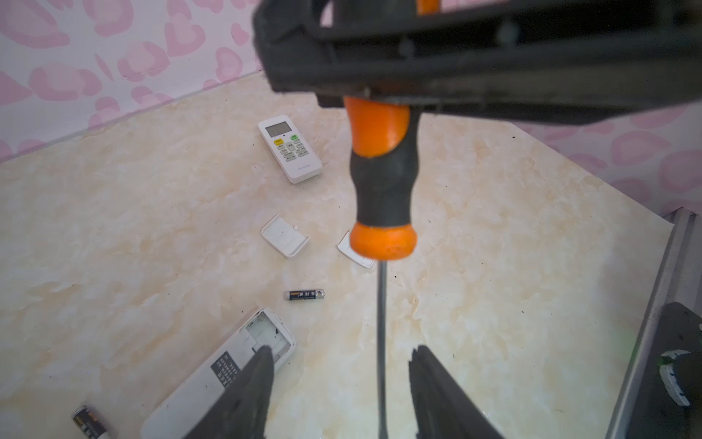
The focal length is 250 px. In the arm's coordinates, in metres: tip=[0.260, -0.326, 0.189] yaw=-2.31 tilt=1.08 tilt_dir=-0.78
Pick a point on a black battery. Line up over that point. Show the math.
Black battery: pixel (84, 416)
Going straight down, the gripper lands at: (323, 387)
Gap right in the picture ≈ -0.203 m
Gap up in the picture ≈ -0.020 m
Picture right, in the arm's axes = (cos(yaw), sin(yaw)) = (cos(-2.31), sin(-2.31)) = (-0.674, -0.739)
Picture up, in the arm's axes = (-sin(yaw), cos(yaw)) = (0.739, -0.674)
Move = gap right × picture right + gap up × picture up = -0.203 × (-0.674, -0.739) + (-0.020) × (0.739, -0.674) = (0.122, 0.163) m
New position = tip + move = (0.260, -0.326) + (0.122, 0.163) = (0.382, -0.163) m
Distance to move = √(0.122² + 0.163²) = 0.204 m
Lined up already (within 0.02 m)? 0.204 ≥ 0.02, so no
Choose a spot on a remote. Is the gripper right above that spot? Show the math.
Remote: pixel (291, 150)
Going straight down, the gripper lands at: (323, 387)
Gap right in the picture ≈ -0.061 m
Gap up in the picture ≈ 0.287 m
Picture right, in the arm's axes = (cos(yaw), sin(yaw)) = (cos(-2.31), sin(-2.31)) = (-0.674, -0.739)
Picture up, in the arm's axes = (-sin(yaw), cos(yaw)) = (0.739, -0.674)
Move = gap right × picture right + gap up × picture up = -0.061 × (-0.674, -0.739) + 0.287 × (0.739, -0.674) = (0.253, -0.148) m
New position = tip + move = (0.260, -0.326) + (0.253, -0.148) = (0.513, -0.474) m
Distance to move = √(0.253² + (-0.148)²) = 0.293 m
Lined up (within 0.02 m)? 0.293 ≥ 0.02, so no
